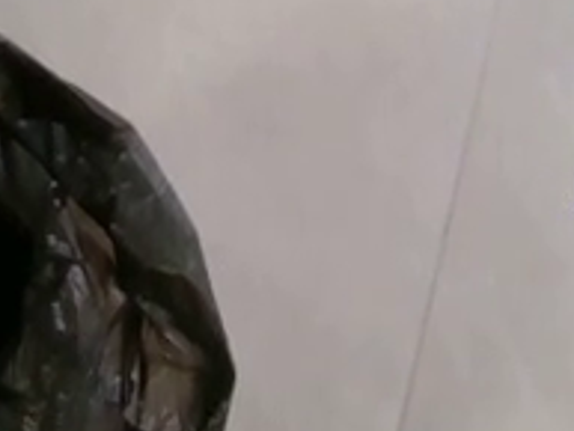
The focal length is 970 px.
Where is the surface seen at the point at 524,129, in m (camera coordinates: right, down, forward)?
(0.135, -0.050, 0.577)

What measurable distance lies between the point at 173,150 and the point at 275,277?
0.098m

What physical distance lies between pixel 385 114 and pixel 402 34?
0.050 m

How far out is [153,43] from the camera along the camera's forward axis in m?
0.589

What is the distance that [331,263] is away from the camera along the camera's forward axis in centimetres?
56.9

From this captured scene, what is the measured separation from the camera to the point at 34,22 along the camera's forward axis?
59.4cm

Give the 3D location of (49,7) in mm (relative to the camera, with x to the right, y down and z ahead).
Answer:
(-150, -132, 595)

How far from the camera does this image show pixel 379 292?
1.859 ft

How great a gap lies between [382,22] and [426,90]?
4.9 centimetres

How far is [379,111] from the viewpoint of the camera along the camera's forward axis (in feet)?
1.902

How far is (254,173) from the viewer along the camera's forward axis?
0.577 meters

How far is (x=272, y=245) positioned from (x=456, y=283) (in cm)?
10.6

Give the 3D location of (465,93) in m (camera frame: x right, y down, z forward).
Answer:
(0.102, -0.071, 0.580)

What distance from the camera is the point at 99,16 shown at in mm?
593

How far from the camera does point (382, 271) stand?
0.568 m

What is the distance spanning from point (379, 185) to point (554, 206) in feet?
0.321

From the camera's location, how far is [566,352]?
1.838 ft

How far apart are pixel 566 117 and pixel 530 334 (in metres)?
0.126
